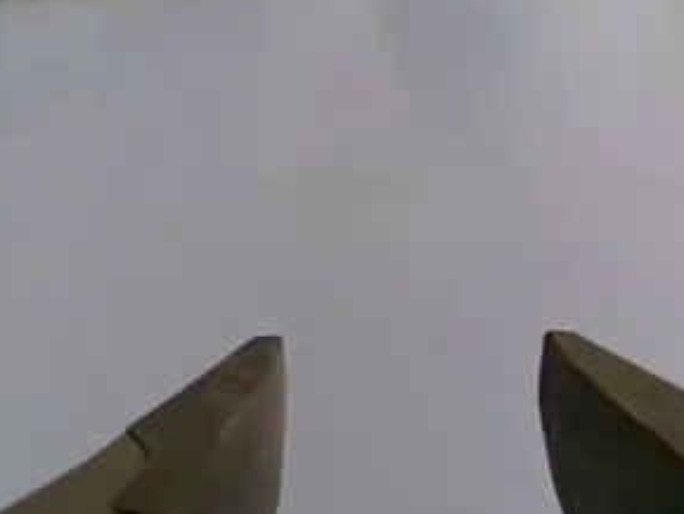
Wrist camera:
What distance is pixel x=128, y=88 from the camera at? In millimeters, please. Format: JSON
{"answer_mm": 471}

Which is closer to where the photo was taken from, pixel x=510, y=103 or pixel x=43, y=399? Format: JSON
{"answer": "pixel x=43, y=399"}

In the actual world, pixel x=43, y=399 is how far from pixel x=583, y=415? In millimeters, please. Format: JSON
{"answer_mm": 296}

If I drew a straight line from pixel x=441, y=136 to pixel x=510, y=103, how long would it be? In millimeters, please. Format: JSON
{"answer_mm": 50}

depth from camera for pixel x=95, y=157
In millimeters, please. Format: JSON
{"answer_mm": 433}

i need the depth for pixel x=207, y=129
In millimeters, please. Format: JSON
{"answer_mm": 444}

